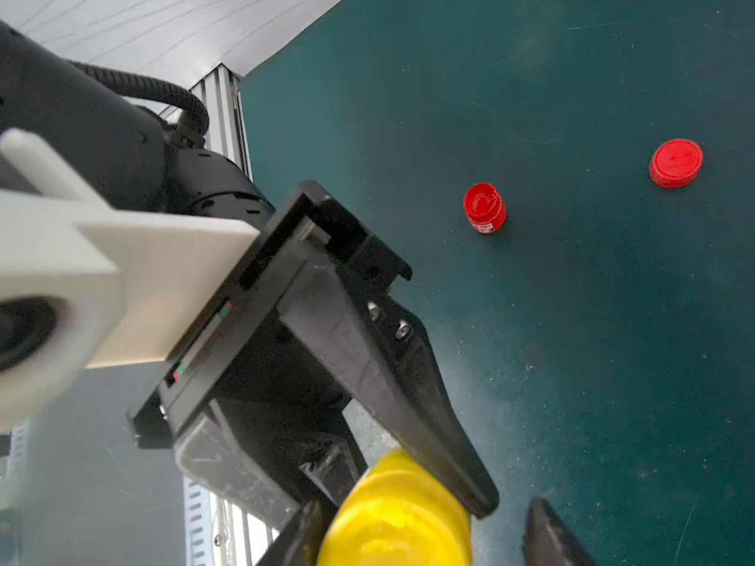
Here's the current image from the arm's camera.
For the red lid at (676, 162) to switch to the other side of the gripper, must it move left or right in the camera's view? left
I want a half-size crop that excludes the red lid. Which half do I discard, left or right? right
